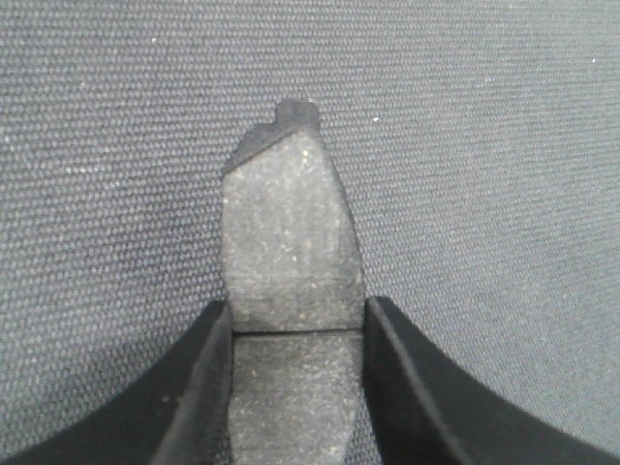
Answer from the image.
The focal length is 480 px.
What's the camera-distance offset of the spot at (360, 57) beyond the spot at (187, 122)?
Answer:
2.4 centimeters
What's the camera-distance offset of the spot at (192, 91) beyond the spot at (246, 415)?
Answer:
3.8 centimeters
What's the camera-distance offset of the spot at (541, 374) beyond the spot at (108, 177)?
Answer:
5.2 centimeters
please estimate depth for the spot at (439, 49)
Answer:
18.4 centimeters
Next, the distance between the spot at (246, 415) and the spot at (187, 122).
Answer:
8.5 centimeters
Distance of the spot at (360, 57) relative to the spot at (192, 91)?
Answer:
6.2 centimeters
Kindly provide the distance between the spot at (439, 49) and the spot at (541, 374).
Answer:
13.3 centimeters
